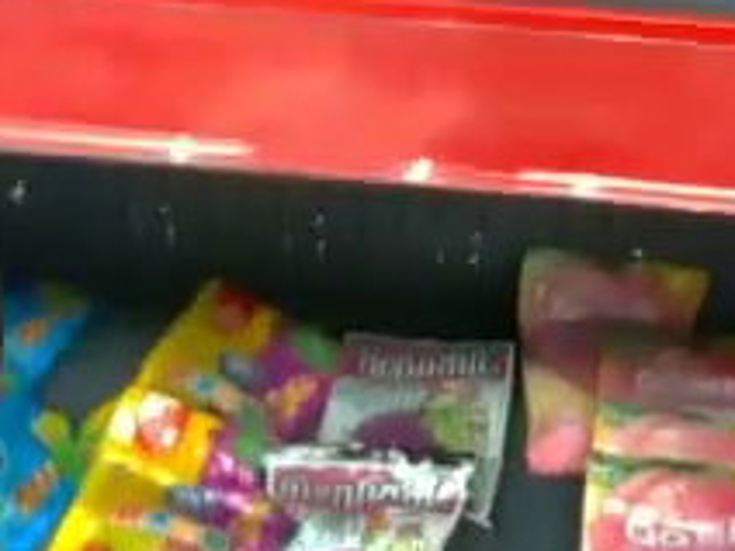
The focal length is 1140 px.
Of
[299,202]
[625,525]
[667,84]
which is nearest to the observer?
[667,84]

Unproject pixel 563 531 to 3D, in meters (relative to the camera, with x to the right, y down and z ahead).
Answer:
(0.105, 0.139, 0.606)

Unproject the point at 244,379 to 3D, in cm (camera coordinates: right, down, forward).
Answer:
(-7.2, 6.2, 66.4)

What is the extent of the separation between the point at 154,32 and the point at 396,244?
0.451 metres

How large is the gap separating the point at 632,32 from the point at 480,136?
0.037m

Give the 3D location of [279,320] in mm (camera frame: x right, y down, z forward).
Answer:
(-54, 29, 698)

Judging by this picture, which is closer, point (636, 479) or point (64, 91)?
point (64, 91)

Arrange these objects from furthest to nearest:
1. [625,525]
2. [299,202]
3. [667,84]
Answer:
[299,202] > [625,525] > [667,84]

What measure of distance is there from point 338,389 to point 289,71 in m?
0.432

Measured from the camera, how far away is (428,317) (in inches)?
28.03

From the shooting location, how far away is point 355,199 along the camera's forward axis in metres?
0.680

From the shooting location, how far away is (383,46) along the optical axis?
244 mm

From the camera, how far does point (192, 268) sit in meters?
0.721

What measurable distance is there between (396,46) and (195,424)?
16.67 inches

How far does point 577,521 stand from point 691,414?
0.090 m

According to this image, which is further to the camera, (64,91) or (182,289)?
(182,289)

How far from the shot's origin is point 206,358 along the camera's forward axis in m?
0.670

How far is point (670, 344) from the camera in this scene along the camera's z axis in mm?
680

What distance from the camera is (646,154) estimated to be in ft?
0.798

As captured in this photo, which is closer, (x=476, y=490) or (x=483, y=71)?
(x=483, y=71)

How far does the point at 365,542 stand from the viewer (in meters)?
0.572

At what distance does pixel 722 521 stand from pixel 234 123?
1.358 ft

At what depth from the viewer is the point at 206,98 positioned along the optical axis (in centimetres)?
25.2
